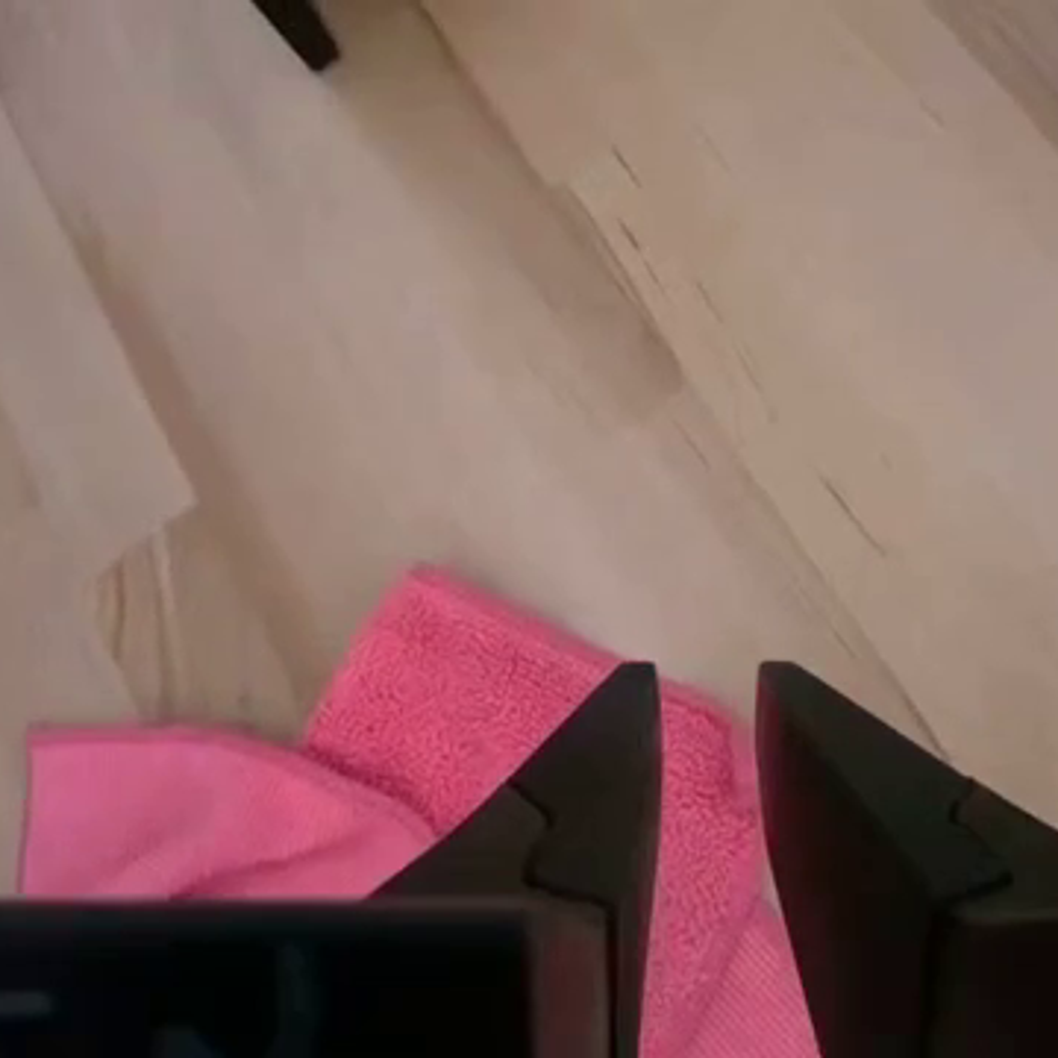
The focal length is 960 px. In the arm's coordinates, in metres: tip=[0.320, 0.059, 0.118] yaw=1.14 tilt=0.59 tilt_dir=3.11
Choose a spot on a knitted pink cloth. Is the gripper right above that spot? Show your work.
Knitted pink cloth: at (418, 768)
Where the gripper would land: (803, 703)
Offset right in the image ≈ -0.097 m
Offset up in the image ≈ -0.017 m
Image right, in the arm's axes = (cos(yaw), sin(yaw)) = (cos(1.14), sin(1.14)) = (0.418, 0.909)
Image up, in the arm's axes = (-sin(yaw), cos(yaw)) = (-0.909, 0.418)
Move = offset right × image right + offset up × image up = -0.097 × (0.418, 0.909) + (-0.017) × (-0.909, 0.418) = (-0.025, -0.095) m
New position = tip + move = (0.320, 0.059) + (-0.025, -0.095) = (0.295, -0.036) m
Distance to move = √((-0.025)² + (-0.095)²) = 0.098 m
Lined up (within 0.02 m)? 0.098 ≥ 0.02, so no
